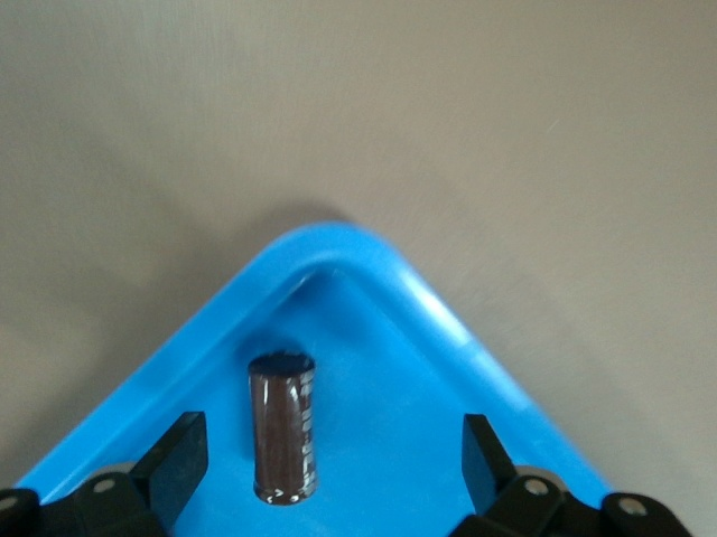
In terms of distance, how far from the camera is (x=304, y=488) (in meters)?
0.197

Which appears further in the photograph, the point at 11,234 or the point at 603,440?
the point at 603,440

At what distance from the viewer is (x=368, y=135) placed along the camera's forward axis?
19.1 centimetres

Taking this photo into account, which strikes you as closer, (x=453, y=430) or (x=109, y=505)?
(x=109, y=505)

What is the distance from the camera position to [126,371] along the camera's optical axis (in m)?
0.200

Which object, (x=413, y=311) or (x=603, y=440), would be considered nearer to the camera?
(x=413, y=311)

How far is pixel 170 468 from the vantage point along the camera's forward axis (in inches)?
4.79

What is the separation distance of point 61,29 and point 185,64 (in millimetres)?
47

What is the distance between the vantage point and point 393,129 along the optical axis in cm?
19.2

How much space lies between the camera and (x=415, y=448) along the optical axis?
0.224 meters

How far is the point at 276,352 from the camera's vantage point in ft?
0.665

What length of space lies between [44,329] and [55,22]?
0.127 metres

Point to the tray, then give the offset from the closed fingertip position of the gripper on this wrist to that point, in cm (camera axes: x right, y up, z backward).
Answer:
[168, 386], offset (-6.5, 1.8, -0.4)

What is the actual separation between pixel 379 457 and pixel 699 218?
0.204m

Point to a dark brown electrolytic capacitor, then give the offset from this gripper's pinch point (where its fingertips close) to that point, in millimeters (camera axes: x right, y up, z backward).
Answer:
(281, 425), offset (-24, -4, -23)

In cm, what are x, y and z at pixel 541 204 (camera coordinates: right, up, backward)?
(8.6, 3.3, -20.7)

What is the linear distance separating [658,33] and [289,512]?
292 millimetres

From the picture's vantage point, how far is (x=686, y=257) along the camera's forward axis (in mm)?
223

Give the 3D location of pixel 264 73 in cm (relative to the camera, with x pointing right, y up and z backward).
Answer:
(-4.1, 8.4, -18.1)
